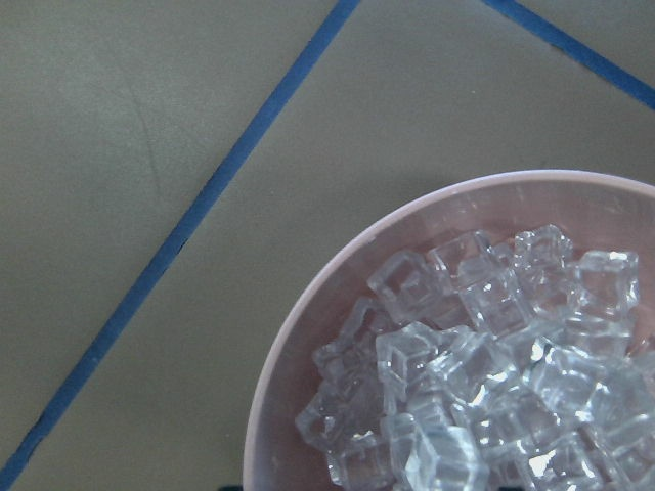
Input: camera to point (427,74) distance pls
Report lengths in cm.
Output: About 26.2 cm
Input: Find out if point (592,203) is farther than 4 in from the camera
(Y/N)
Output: Y
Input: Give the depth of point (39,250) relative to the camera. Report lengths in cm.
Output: About 26.8 cm
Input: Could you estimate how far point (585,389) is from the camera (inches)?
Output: About 6.7 in
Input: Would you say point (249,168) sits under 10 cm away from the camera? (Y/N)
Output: N
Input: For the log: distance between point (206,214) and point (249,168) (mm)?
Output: About 35 mm
